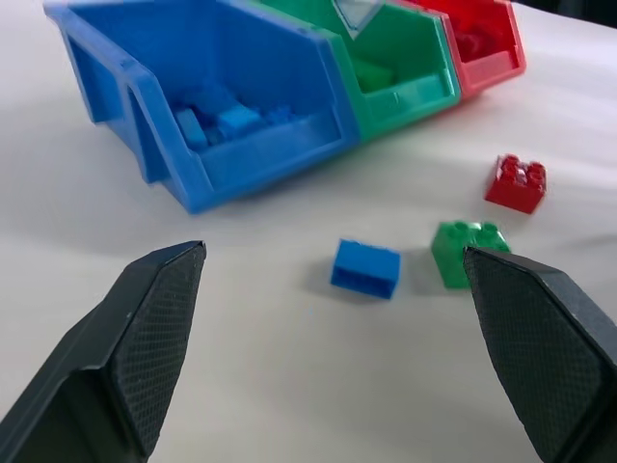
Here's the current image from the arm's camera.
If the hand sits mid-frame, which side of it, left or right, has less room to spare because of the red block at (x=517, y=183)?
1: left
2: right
2

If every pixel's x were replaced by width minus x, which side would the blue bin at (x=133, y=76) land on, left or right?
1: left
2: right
2

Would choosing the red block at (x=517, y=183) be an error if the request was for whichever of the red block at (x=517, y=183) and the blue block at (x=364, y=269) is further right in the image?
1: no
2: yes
1

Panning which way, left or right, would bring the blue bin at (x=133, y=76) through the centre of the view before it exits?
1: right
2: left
2

